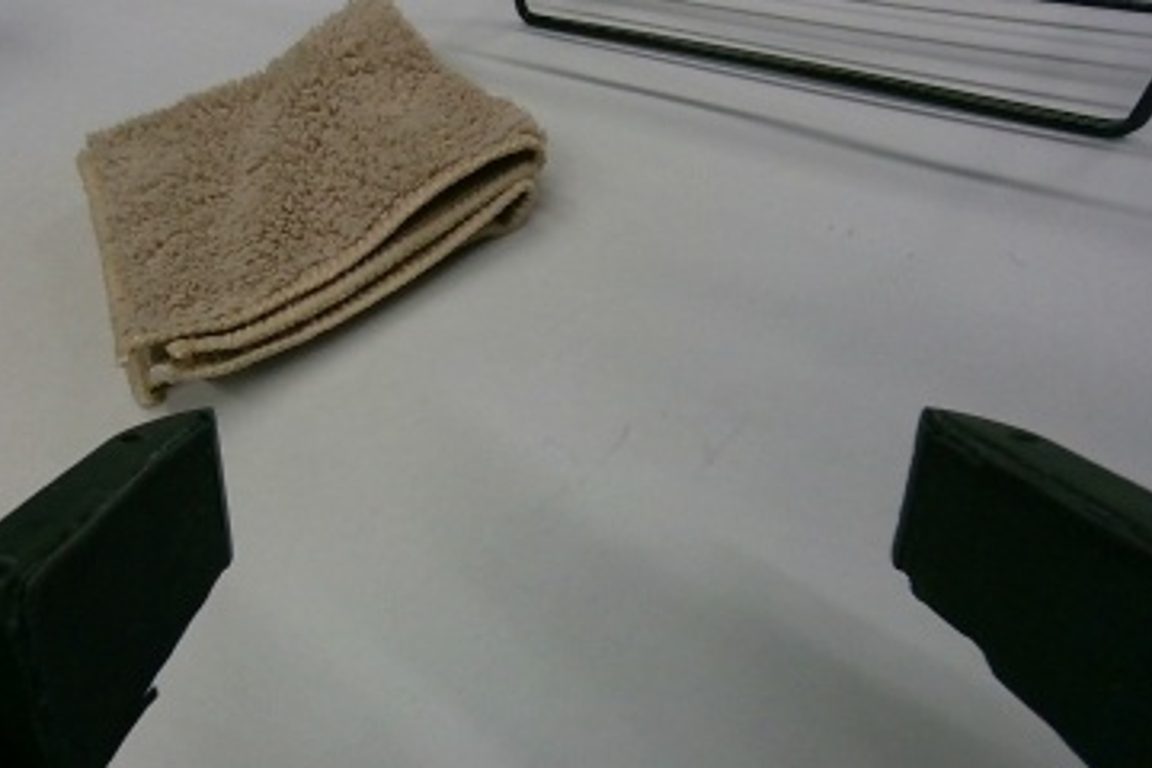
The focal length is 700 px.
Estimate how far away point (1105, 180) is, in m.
0.168
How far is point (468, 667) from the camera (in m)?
0.129
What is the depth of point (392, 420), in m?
0.167
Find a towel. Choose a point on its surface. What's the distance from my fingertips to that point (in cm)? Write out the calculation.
Where the fingertips would meet: at (549, 424), depth ≈ 11.2 cm
Towel: at (289, 190), depth ≈ 20.4 cm
Forward = object depth - fingertip depth = 20.4 - 11.2 = 9.2 cm
Right of the fingertips ≈ -6.9 cm
Down from the fingertips ≈ -6.3 cm
Total distance = √(forward² + right² + down²) = √(9.2² + (-6.9)² + (-6.3)²) = 13.1 cm
